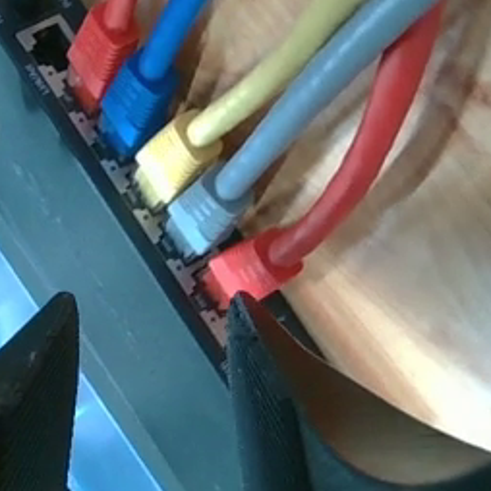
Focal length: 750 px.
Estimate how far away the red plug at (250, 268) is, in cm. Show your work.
Physical size: about 1.2 cm
Opposite edges: (237, 245), (266, 296)
Apparent size = sqrt((266 - 237)^2 + (296 - 245)^2) = 59 px
Depth = focal length * physical size / apparent size = 750 * 1.2 / 59 = 15.3 cm
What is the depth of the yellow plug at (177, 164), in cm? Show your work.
Physical size: about 1.2 cm
Opposite edges: (154, 138), (192, 180)
Apparent size = sqrt((192 - 154)^2 + (180 - 138)^2) = 57 px
Depth = focal length * physical size / apparent size = 750 * 1.2 / 57 = 15.8 cm
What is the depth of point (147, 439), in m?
0.36
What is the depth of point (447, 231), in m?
0.12
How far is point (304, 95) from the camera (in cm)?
10.9
